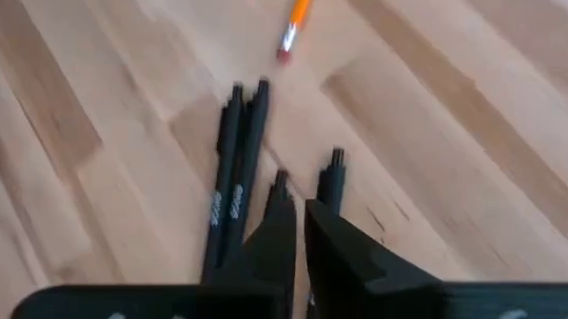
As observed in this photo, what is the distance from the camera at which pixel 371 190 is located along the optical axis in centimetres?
18.7

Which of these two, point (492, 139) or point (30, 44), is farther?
point (30, 44)

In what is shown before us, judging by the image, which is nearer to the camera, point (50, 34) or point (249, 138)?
point (249, 138)

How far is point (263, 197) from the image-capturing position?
0.651 feet

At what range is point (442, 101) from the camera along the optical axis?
0.601 ft

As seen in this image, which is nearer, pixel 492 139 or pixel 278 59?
pixel 492 139

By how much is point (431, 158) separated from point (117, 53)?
0.21m

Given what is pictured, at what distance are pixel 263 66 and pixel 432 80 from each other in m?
0.10

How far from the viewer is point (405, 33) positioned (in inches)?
7.47

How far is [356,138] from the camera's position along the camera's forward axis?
0.625 ft

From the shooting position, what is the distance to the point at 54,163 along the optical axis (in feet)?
0.76

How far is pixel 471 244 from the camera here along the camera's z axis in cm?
17.5

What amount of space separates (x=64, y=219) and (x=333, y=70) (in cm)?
20.3

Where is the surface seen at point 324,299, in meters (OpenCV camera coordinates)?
(0.010, 0.034, 0.083)

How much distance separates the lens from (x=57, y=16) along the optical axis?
0.791 ft

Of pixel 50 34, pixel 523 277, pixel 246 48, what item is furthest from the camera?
pixel 50 34

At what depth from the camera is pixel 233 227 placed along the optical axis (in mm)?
196

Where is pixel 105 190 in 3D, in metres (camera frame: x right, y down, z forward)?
(-0.118, 0.020, 0.220)

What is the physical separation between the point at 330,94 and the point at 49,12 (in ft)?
0.72

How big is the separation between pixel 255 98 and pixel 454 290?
0.17 meters

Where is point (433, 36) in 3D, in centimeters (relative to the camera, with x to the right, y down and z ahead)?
(8.1, -6.7, 18.6)

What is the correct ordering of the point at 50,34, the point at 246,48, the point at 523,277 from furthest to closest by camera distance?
1. the point at 50,34
2. the point at 246,48
3. the point at 523,277

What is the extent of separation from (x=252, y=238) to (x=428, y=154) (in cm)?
13.6
